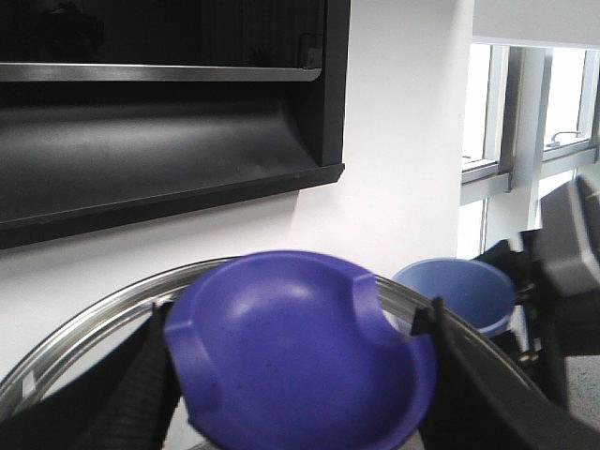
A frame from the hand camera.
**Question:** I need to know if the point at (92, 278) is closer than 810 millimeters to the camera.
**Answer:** Yes

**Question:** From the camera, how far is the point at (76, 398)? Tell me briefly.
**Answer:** 67 millimeters from the camera.

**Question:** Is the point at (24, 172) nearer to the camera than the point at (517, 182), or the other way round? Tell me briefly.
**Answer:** The point at (24, 172), it seems.

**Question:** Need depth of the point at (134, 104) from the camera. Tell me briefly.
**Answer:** 411 millimeters.

